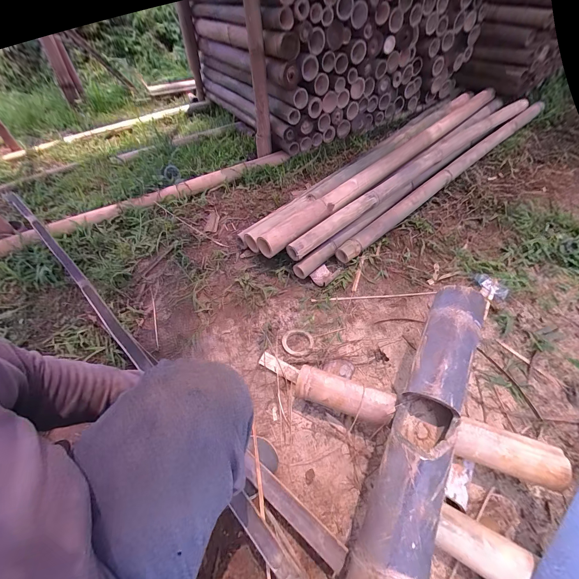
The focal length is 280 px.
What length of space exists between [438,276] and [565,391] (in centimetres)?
41.0

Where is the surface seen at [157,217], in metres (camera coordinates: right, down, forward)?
(-0.513, -0.280, 1.090)

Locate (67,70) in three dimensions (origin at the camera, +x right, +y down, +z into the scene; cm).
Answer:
(-149.8, -147.5, 189.6)

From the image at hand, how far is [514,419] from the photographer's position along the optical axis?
62.8 centimetres

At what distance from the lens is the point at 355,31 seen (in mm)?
1206

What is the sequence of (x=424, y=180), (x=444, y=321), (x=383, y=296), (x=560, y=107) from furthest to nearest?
(x=560, y=107) → (x=424, y=180) → (x=383, y=296) → (x=444, y=321)

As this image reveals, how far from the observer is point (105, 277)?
36.10 inches

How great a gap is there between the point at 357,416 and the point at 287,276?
0.48 metres

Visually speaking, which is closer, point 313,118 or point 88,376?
point 88,376

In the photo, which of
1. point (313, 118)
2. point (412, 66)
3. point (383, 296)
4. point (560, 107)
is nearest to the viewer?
point (383, 296)

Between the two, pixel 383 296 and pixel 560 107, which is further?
pixel 560 107

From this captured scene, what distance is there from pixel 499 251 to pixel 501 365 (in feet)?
1.45

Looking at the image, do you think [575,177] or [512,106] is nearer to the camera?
[575,177]

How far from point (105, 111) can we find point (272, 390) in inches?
97.36

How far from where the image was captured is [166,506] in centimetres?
25.2

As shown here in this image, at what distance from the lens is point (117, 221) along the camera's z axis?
3.553 ft

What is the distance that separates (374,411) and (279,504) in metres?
0.24

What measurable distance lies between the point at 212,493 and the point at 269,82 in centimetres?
143.7

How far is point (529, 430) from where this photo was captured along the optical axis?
61.3cm

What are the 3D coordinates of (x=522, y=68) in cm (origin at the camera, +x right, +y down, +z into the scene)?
(125.1, -118.6, 151.2)

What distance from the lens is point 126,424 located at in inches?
10.04

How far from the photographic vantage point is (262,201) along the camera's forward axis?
120.0cm

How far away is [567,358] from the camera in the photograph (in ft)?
2.36
